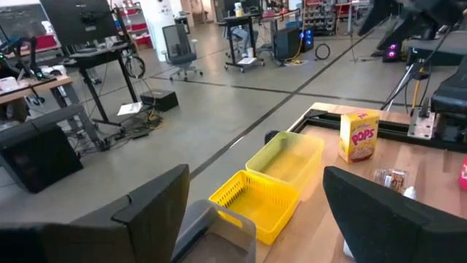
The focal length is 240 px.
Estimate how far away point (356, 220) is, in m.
0.082
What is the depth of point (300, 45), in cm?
460.1
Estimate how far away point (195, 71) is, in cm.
489.9
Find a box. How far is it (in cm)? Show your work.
Pixel: (359, 123)
Edge pixels: (340, 135), (376, 138)
Span in pixels = √((376 - 340)² + (138 - 135)²) = 36 px
True span ≈ 8.4 cm
Depth = focal length × true span / span in pixels = 240 × 8.4 / 36 = 56.0 cm
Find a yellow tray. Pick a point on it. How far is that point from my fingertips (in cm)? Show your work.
Where the fingertips would meet: at (257, 175), depth ≈ 11.0 cm
Yellow tray: at (286, 161), depth ≈ 63.5 cm
Forward = object depth - fingertip depth = 63.5 - 11.0 = 52.5 cm
Right of the fingertips ≈ 12.6 cm
Down from the fingertips ≈ 5.7 cm
Straight-line distance = √(forward² + right² + down²) = √(52.5² + 12.6² + 5.7²) = 54.3 cm
